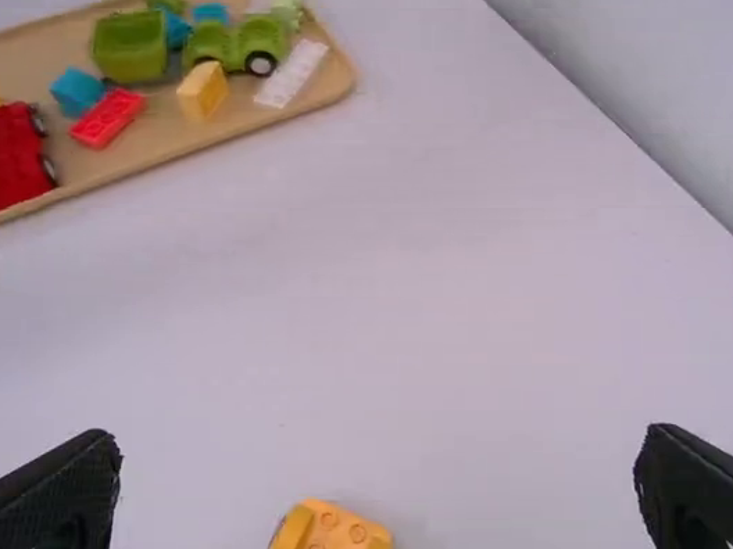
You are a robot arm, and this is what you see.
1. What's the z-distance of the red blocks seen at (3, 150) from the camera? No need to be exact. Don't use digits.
forty-three centimetres
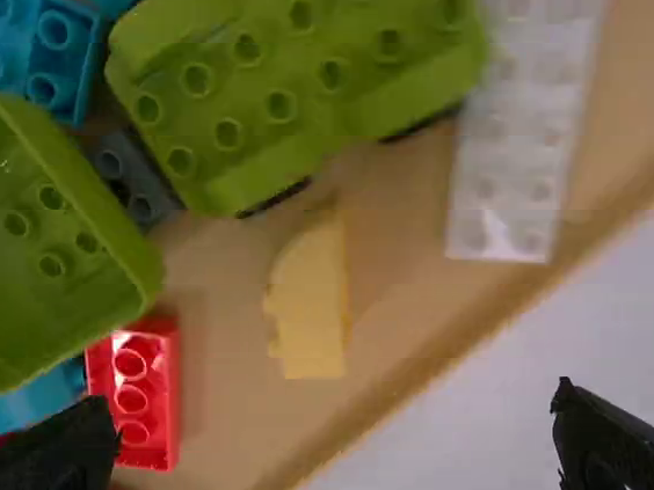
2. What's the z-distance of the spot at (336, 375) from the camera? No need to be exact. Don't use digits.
fourteen centimetres
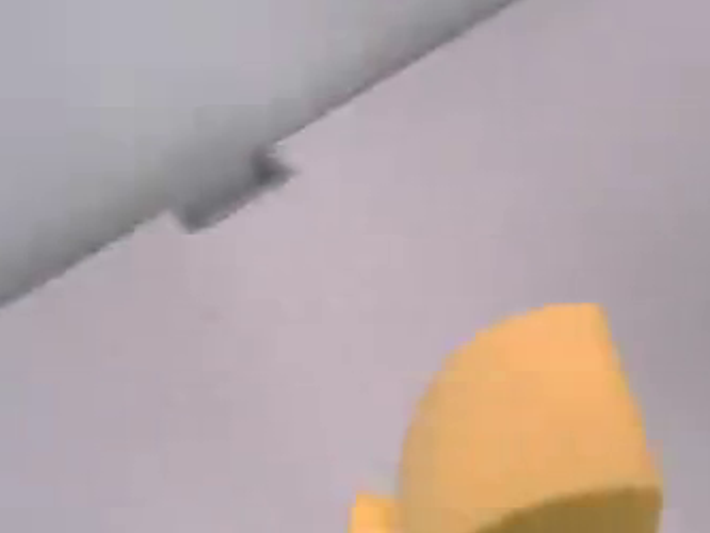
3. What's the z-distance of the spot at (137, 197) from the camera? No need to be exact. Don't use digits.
forty-nine centimetres
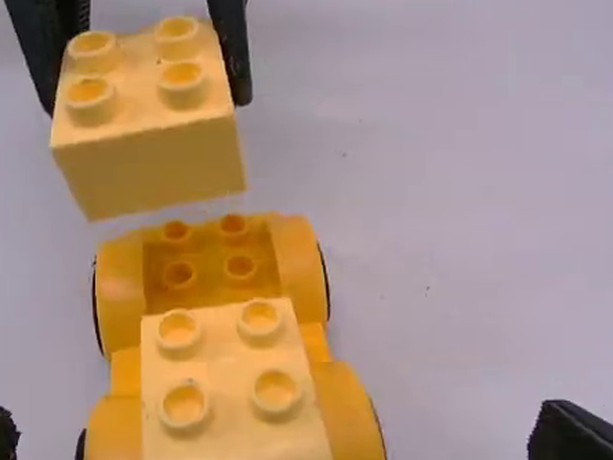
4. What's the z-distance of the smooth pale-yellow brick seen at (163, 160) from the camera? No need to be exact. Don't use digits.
nine centimetres
